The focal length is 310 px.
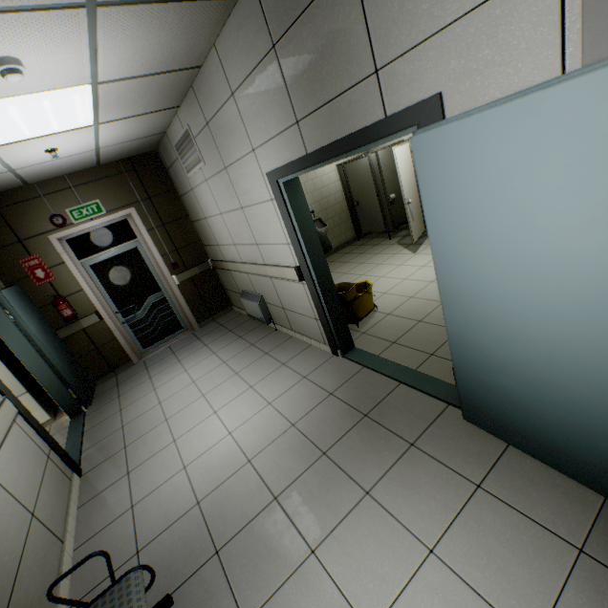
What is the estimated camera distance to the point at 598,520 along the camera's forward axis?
1.59m

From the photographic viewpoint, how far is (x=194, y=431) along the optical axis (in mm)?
3373

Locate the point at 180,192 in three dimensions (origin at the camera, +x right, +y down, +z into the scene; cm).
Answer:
(-228, -204, 564)

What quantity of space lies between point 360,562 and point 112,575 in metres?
1.41

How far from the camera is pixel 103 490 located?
3.03 metres

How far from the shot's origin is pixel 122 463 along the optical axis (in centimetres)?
331

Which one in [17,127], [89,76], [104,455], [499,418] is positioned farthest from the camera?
[104,455]

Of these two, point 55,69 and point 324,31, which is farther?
point 55,69

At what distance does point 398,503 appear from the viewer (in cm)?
199

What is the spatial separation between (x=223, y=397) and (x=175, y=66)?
3.46 metres

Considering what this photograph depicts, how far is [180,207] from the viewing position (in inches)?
228

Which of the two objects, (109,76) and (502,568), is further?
(109,76)

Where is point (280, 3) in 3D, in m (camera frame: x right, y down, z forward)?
(-0.15, -1.90, 1.94)

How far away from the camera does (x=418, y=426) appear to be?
2.46 metres

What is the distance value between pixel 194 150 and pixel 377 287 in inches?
133

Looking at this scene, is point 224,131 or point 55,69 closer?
point 55,69

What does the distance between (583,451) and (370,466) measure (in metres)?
1.27

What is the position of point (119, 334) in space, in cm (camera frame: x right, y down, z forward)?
(-334, 55, 553)

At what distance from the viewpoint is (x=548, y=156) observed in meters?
1.15

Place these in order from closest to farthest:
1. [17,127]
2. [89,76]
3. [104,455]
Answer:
1. [89,76]
2. [17,127]
3. [104,455]

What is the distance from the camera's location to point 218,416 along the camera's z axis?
3471 mm

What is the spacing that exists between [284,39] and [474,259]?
1.90 m

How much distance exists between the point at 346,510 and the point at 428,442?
2.57 ft
